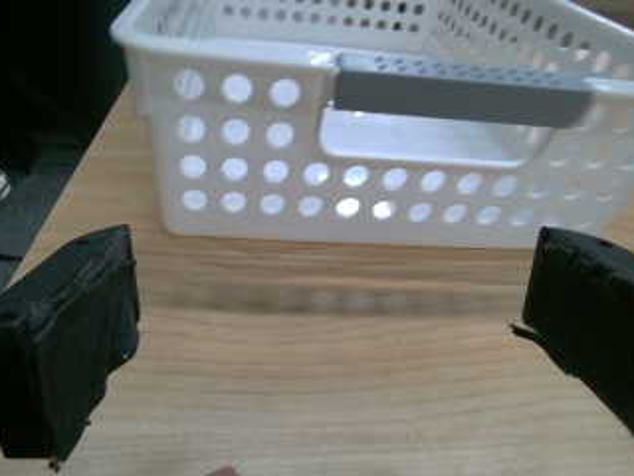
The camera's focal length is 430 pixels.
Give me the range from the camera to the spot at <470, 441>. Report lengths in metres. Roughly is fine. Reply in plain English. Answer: Depth: 0.13 m.
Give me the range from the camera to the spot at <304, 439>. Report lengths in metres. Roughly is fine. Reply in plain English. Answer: Depth: 0.13 m.
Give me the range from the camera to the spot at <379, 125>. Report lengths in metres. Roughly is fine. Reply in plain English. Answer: Depth: 0.29 m.
